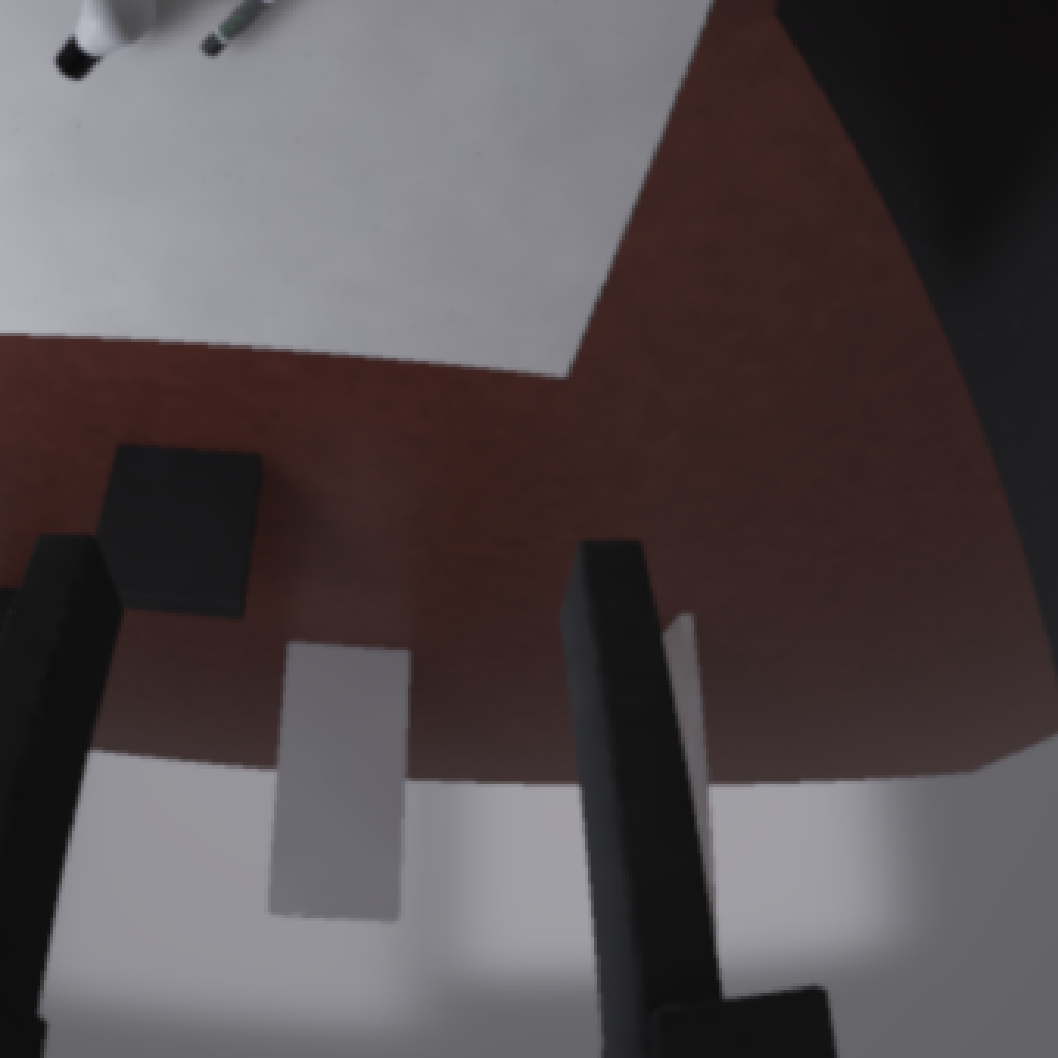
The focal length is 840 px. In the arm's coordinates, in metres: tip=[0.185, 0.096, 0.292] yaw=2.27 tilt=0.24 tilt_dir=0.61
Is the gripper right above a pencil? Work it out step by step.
Pencil: pixel (253, 7)
Going straight down, the gripper lands: above the image
Gap right in the image ≈ -0.057 m
Gap up in the image ≈ -0.015 m
Image right, in the arm's axes = (cos(yaw), sin(yaw)) = (cos(2.27), sin(2.27)) = (-0.644, 0.765)
Image up, in the arm's axes = (-sin(yaw), cos(yaw)) = (-0.765, -0.644)
Move = gap right × image right + gap up × image up = -0.057 × (-0.644, 0.765) + (-0.015) × (-0.765, -0.644) = (0.048, -0.034) m
Goal = tip + move = (0.185, 0.096) + (0.048, -0.034) = (0.233, 0.062) m
Length of the move = √(0.048² + (-0.034)²) = 0.059 m
Lined up (within 0.02 m)? 0.059 ≥ 0.02, so no
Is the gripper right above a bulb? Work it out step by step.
Bulb: pixel (107, 26)
Going straight down, the gripper lands: above the image
Gap right in the image ≈ -0.109 m
Gap up in the image ≈ -0.007 m
Image right, in the arm's axes = (cos(yaw), sin(yaw)) = (cos(2.27), sin(2.27)) = (-0.644, 0.765)
Image up, in the arm's axes = (-sin(yaw), cos(yaw)) = (-0.765, -0.644)
Move = gap right × image right + gap up × image up = -0.109 × (-0.644, 0.765) + (-0.007) × (-0.765, -0.644) = (0.076, -0.079) m
Goal = tip + move = (0.185, 0.096) + (0.076, -0.079) = (0.261, 0.017) m
Length of the move = √(0.076² + (-0.079)²) = 0.110 m
Lined up (within 0.02 m)? 0.110 ≥ 0.02, so no
